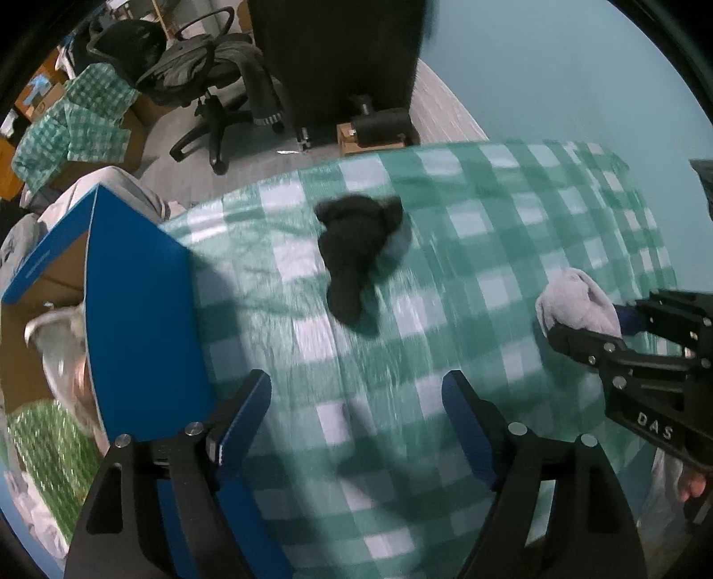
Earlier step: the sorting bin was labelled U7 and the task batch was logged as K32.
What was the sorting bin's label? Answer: The sorting bin was labelled U7.
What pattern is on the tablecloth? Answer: Green and white checks
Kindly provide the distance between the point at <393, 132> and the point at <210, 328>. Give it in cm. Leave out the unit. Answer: 104.1
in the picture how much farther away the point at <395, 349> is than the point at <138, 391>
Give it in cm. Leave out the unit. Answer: 8.9
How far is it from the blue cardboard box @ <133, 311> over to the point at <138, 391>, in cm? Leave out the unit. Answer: 4.7
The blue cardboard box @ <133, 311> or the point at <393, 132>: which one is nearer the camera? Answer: blue cardboard box @ <133, 311>
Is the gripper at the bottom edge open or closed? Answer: It's open
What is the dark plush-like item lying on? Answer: A cloth-covered table
